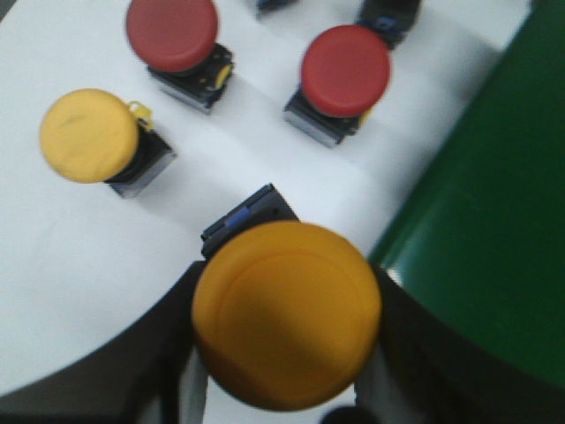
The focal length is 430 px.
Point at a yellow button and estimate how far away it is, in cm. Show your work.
Location: (89, 134)
Opposite edges: (89, 89), (89, 182)
Apparent size = 182 - 89 = 93 px
True size: about 3.7 cm
Distance from the camera = focal length * true size / apparent size = 430 * 3.7 / 93 = 17.1 cm
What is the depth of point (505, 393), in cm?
6.2
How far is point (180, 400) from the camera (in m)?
0.083
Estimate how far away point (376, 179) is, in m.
0.251
